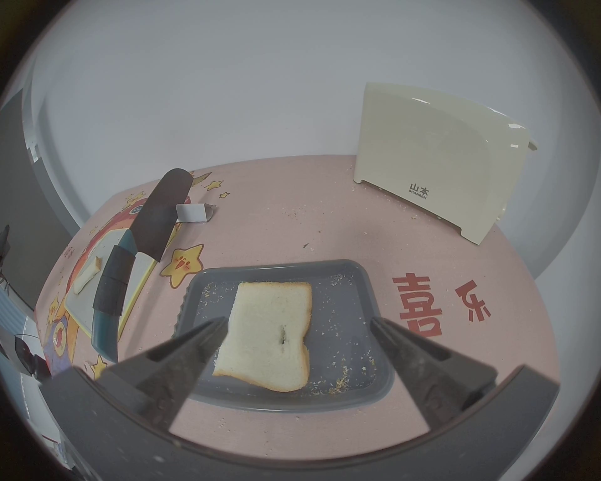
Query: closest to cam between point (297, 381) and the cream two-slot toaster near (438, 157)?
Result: Point (297, 381).
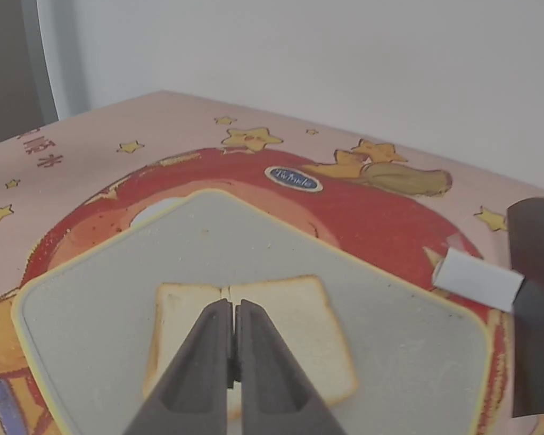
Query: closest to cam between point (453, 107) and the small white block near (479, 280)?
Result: The small white block near (479, 280).
